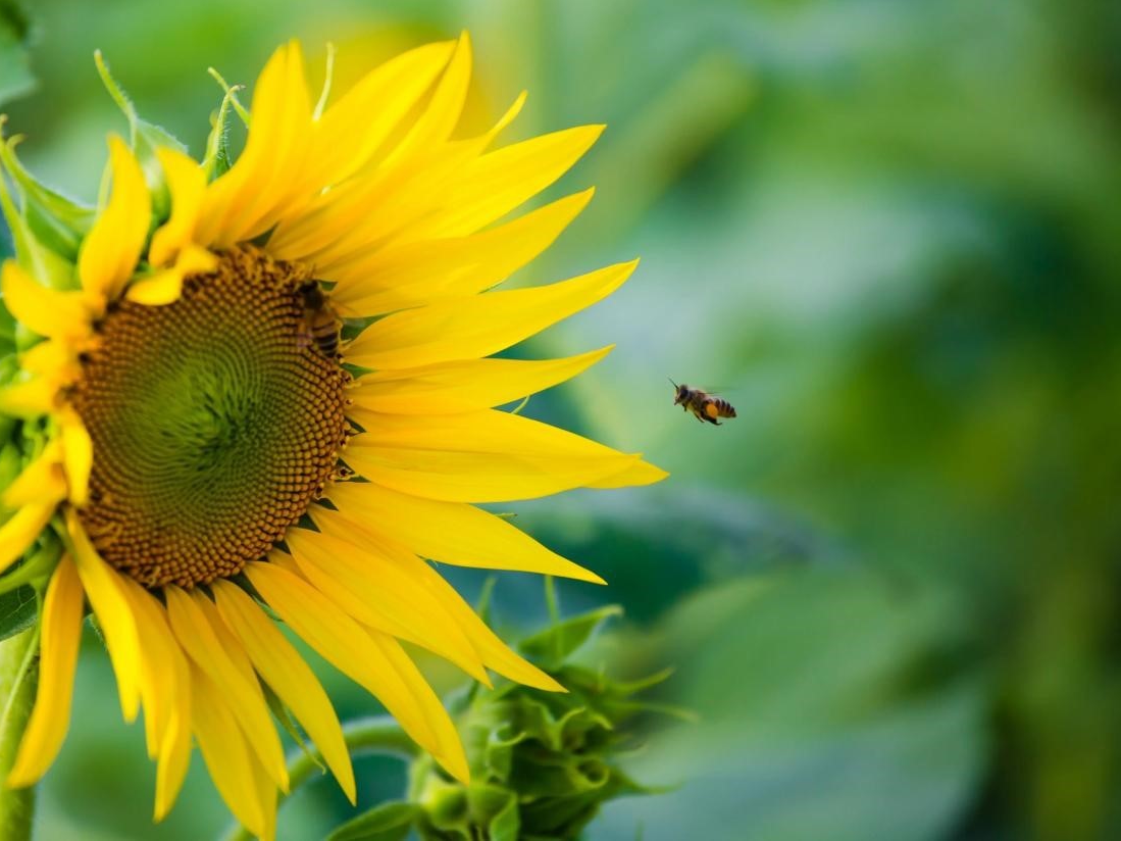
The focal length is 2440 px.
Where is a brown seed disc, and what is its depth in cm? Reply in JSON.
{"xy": [208, 423], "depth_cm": 48.7}
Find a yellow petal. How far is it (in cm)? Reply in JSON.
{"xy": [477, 454], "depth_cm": 49.9}
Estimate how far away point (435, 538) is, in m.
0.49
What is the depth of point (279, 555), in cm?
50.2
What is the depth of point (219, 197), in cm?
45.6
